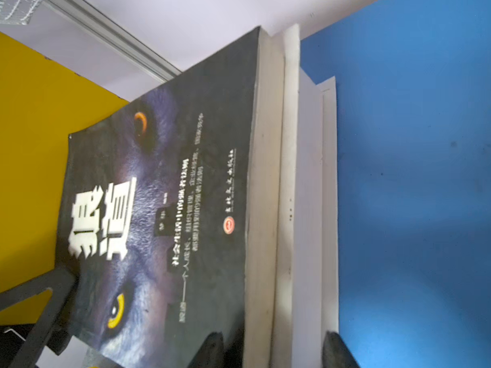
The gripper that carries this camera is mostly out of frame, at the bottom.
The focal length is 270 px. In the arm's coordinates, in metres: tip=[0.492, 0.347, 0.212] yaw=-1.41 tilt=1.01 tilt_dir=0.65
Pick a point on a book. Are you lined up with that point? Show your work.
Book: pixel (167, 241)
Going straight down, the gripper lands at: (283, 344)
Gap right in the image ≈ -0.056 m
Gap up in the image ≈ 0.042 m
Image right, in the arm's axes = (cos(yaw), sin(yaw)) = (cos(-1.41), sin(-1.41)) = (0.160, -0.987)
Image up, in the arm's axes = (-sin(yaw), cos(yaw)) = (0.987, 0.160)
Move = gap right × image right + gap up × image up = -0.056 × (0.160, -0.987) + 0.042 × (0.987, 0.160) = (0.032, 0.062) m
New position = tip + move = (0.492, 0.347) + (0.032, 0.062) = (0.524, 0.409) m
Length of the move = √(0.032² + 0.062²) = 0.070 m
Lined up (within 0.02 m)? 0.070 ≥ 0.02, so no
